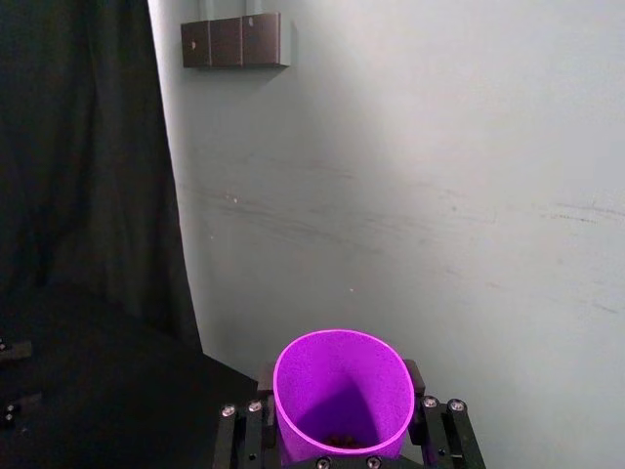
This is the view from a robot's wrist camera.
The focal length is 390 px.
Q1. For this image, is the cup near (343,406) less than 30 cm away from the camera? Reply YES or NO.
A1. YES.

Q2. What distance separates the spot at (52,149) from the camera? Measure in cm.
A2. 78.5 cm, roughly.

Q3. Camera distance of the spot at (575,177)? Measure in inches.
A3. The depth is 21.4 in.

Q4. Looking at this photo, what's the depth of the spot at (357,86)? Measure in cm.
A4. I'd estimate 68.4 cm.

